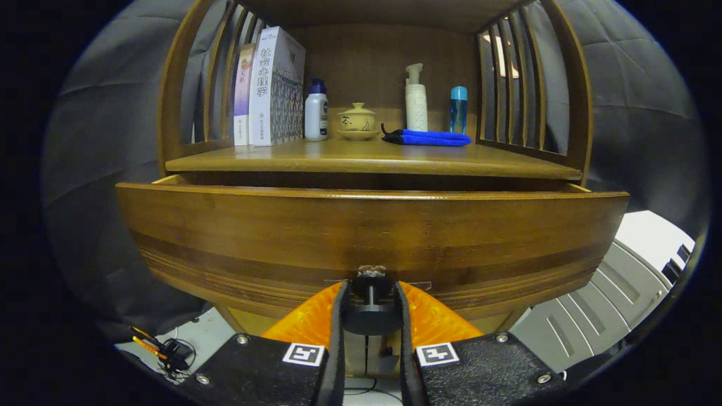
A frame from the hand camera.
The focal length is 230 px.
Question: Where in the image do you see the white pump bottle, and how far from the camera (in millimetres)? Return JSON.
Answer: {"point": [415, 99], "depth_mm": 402}

Question: What distance is the blue cap at (318, 87) from the camera at, in millimetres? Return JSON.
Answer: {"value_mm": 367}

Question: Could you estimate how far the saucer is from the camera, in millimetres? Return JSON.
Answer: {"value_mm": 409}

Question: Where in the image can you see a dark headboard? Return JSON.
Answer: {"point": null}

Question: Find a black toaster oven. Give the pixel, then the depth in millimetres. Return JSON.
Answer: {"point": null, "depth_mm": null}

